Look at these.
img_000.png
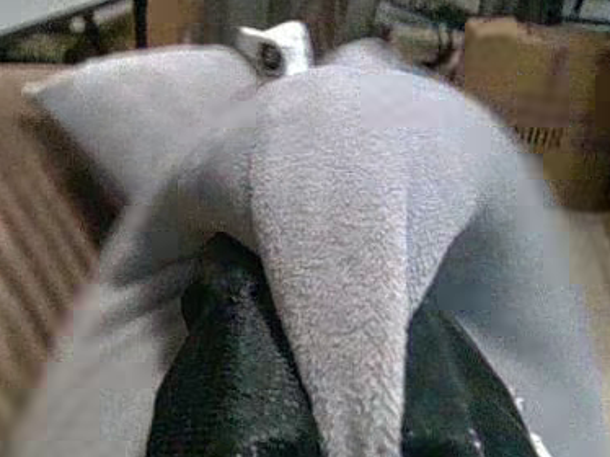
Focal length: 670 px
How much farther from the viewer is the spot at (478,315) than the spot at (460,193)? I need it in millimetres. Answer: 27 millimeters
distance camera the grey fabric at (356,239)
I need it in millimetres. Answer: 69 millimeters
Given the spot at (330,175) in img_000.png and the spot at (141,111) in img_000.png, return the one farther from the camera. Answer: the spot at (141,111) in img_000.png
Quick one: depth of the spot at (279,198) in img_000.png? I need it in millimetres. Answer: 74 millimeters
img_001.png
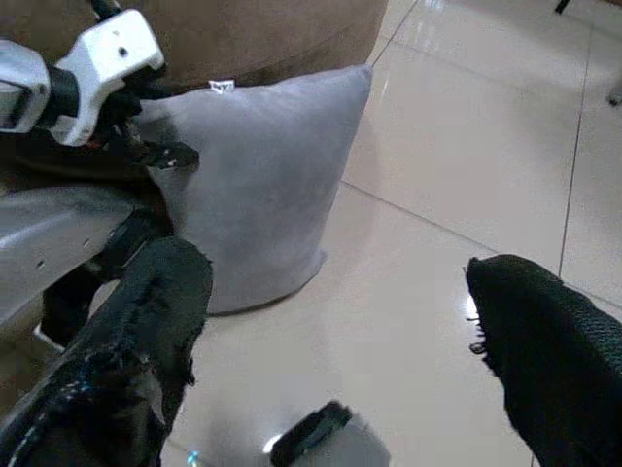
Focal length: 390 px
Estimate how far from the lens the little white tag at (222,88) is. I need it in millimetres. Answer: 394 millimeters
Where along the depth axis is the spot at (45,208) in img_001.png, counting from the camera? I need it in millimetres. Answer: 350 millimeters
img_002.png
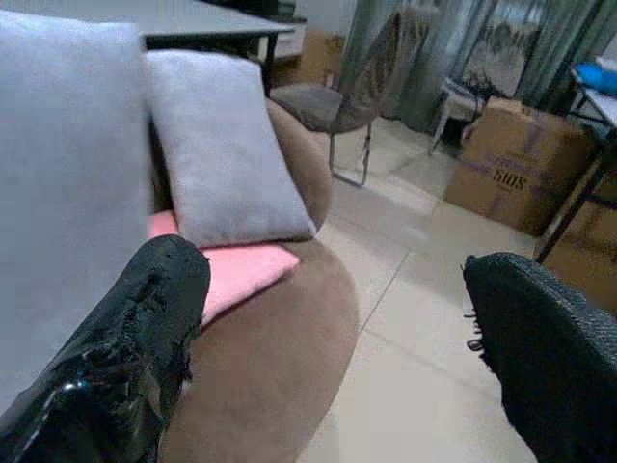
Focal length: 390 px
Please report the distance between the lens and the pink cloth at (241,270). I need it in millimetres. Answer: 644 millimeters
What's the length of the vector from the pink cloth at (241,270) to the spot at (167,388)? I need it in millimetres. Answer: 580 millimeters
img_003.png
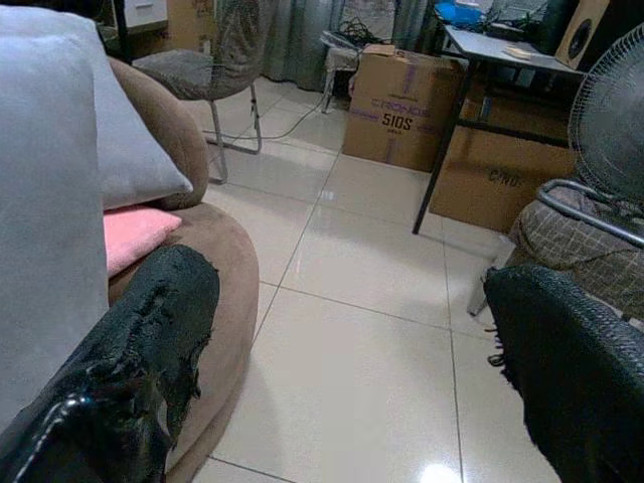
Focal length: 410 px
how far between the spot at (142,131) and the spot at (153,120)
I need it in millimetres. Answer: 137 millimeters
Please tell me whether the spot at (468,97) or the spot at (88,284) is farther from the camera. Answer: the spot at (468,97)
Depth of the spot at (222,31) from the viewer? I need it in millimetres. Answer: 1403 millimeters
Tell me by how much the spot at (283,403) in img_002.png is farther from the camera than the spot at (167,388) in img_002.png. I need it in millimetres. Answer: 513 millimeters
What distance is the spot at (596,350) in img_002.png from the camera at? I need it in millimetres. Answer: 64 millimeters
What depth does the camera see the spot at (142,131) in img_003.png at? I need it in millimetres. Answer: 708 millimeters
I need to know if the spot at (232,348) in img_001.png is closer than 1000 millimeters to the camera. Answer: yes
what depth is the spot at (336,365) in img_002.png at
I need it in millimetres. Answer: 674 millimeters
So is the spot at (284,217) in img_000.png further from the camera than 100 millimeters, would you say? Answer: no
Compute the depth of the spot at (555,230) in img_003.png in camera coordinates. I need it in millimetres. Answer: 1016 millimeters
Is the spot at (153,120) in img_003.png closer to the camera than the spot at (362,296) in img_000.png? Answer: no
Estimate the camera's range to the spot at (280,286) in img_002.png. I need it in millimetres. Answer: 745 millimeters
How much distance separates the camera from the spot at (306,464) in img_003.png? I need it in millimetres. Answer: 862 millimeters
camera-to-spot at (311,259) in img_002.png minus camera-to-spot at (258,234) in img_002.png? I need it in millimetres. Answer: 187 millimeters
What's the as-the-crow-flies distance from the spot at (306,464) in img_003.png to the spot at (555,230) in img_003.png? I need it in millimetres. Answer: 805 millimeters
